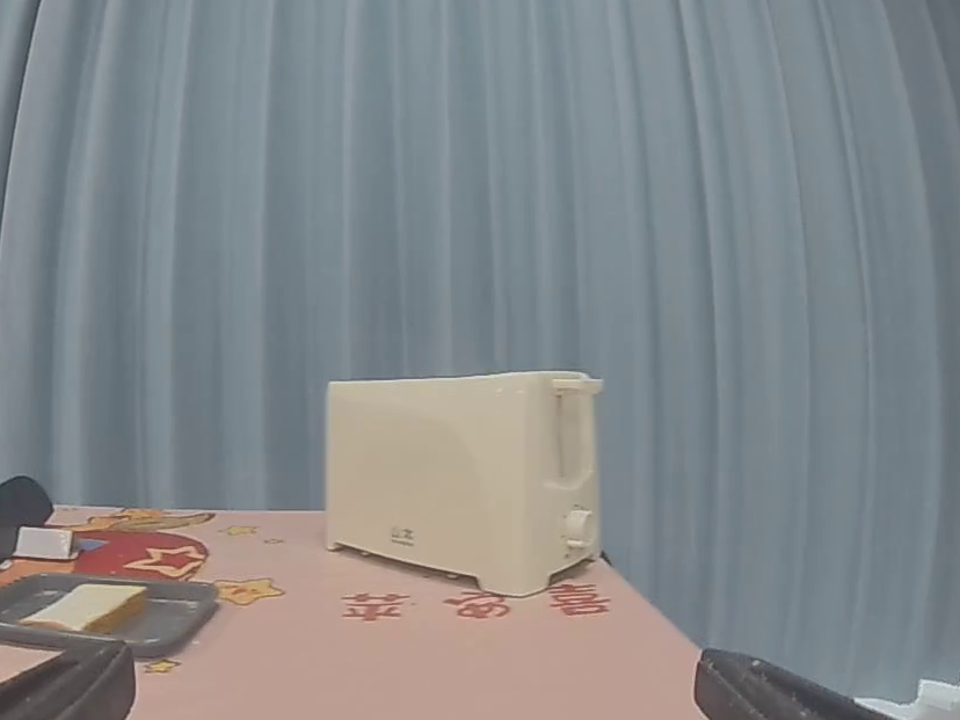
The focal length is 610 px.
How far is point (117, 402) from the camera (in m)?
1.254
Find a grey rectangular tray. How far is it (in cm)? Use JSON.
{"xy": [176, 611], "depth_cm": 37.5}
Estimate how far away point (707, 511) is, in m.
1.218
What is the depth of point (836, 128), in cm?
123.9
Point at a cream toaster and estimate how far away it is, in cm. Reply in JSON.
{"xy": [446, 474], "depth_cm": 45.0}
